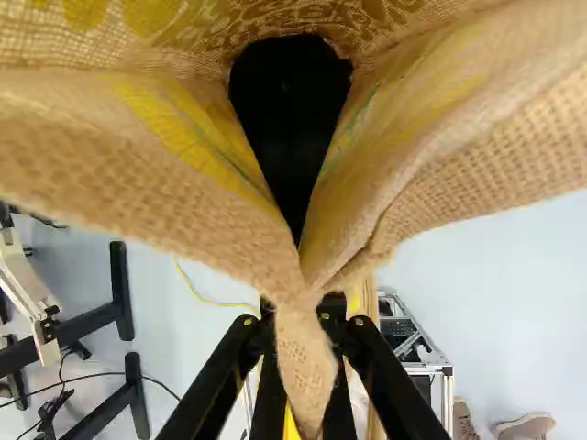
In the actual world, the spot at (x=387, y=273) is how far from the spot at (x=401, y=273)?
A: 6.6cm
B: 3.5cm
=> A
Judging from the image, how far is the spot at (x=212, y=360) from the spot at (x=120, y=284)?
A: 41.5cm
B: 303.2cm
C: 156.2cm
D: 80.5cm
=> C
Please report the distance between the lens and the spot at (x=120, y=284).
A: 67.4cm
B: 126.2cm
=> B
